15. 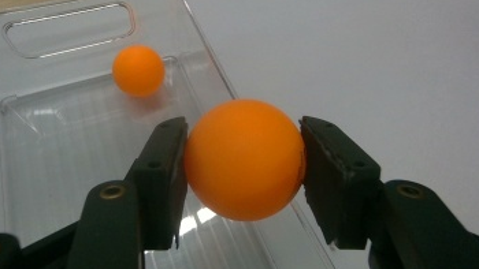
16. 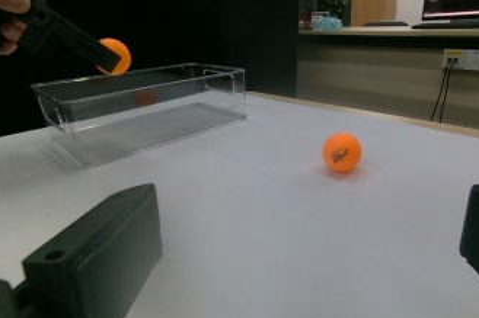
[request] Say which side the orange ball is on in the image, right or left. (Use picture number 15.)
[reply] Left.
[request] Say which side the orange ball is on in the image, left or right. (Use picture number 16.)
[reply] Right.
